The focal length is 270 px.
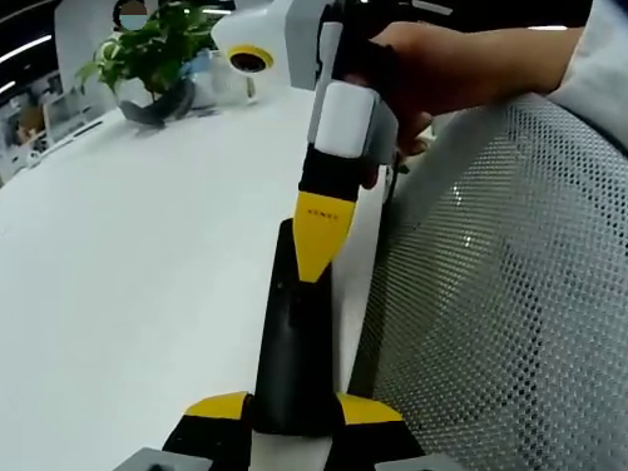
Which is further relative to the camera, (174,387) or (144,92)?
(144,92)

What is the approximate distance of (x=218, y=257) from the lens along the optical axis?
0.19 meters

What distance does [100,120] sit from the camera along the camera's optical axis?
0.66 m

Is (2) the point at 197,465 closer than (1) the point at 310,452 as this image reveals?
Yes

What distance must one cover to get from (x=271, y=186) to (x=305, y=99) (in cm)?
43.0

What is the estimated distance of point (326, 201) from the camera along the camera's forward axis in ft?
0.41

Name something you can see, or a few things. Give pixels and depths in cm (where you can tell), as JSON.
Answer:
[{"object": "slim black remote control", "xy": [290, 335], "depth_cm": 12.6}, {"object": "green potted plant", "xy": [151, 53]}, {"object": "white worktop", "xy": [107, 291], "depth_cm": 15.4}]

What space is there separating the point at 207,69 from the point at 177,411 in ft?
2.06

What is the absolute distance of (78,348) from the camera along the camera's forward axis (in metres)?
0.11

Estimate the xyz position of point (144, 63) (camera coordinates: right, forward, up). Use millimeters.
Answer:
(-364, 411, 405)

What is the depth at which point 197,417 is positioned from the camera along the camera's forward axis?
3.02 inches

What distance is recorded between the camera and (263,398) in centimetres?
10.4

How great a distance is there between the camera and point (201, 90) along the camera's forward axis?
508 millimetres

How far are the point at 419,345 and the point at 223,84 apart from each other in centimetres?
61.1

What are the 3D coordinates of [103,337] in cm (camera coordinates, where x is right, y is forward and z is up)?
(-14.0, 12.5, -6.5)

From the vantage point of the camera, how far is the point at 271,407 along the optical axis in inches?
3.91

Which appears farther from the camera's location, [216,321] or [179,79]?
[179,79]

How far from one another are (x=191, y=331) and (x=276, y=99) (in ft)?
1.97
